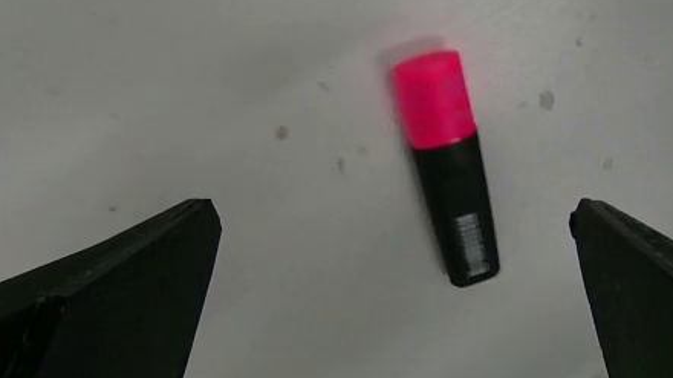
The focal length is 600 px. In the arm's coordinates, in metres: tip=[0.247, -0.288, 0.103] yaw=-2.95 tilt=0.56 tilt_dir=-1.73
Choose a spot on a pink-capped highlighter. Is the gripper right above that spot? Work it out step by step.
Pink-capped highlighter: pixel (430, 80)
Going straight down, the gripper lands at: (353, 108)
Error right in the picture ≈ 0.027 m
Error up in the picture ≈ 0.012 m
Picture right, in the arm's axes = (cos(yaw), sin(yaw)) = (cos(-2.95), sin(-2.95)) = (-0.982, -0.190)
Picture up, in the arm's axes = (-sin(yaw), cos(yaw)) = (0.190, -0.982)
Move = error right × picture right + error up × picture up = 0.027 × (-0.982, -0.190) + 0.012 × (0.190, -0.982) = (-0.024, -0.017) m
New position = tip + move = (0.247, -0.288) + (-0.024, -0.017) = (0.223, -0.305) m
Distance to move = √((-0.024)² + (-0.017)²) = 0.029 m
Lined up (within 0.02 m)? 0.029 ≥ 0.02, so no
